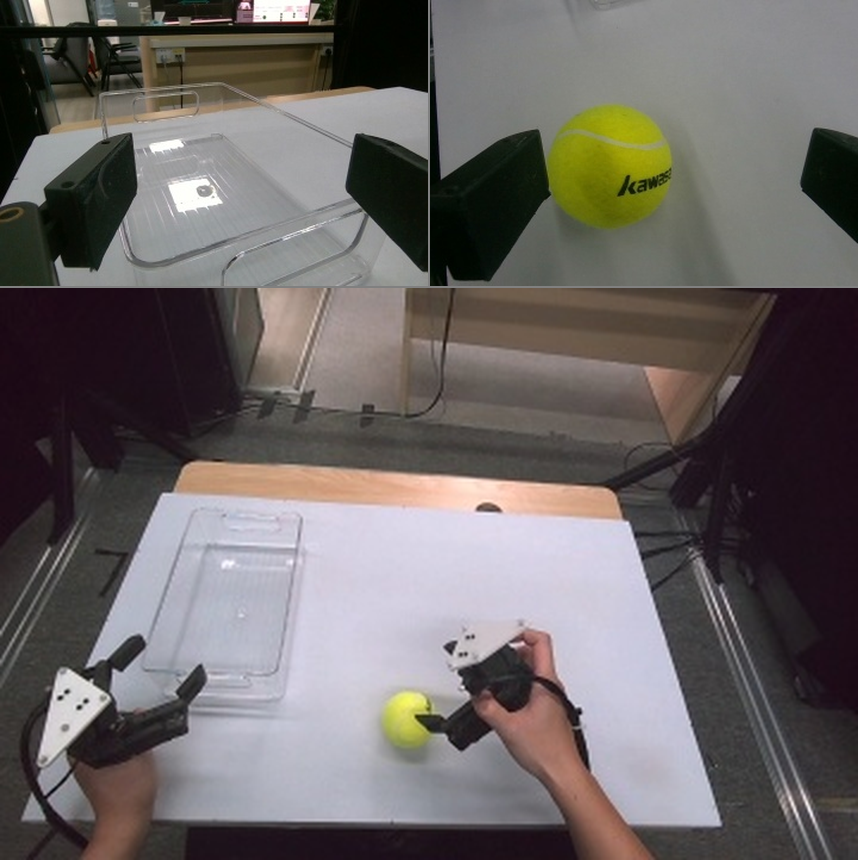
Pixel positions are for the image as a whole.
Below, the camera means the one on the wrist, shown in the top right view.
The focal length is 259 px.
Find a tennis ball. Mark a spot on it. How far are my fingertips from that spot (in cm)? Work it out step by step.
Where the fingertips would meet: pixel (675, 162), depth: about 11.2 cm
Tennis ball: pixel (608, 167), depth: about 11.3 cm
Ahead = object depth - fingertip depth = 11.3 - 11.2 = 0.1 cm
Right of the fingertips: about -2.9 cm
Down from the fingertips: about 0.2 cm
Distance = sqrt(ahead^2 + right^2 + down^2) = sqrt(0.1^2 + (-2.9)^2 + 0.2^2) = 2.9 cm
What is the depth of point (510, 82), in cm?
20.6
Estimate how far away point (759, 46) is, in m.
0.22
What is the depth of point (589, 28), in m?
0.23
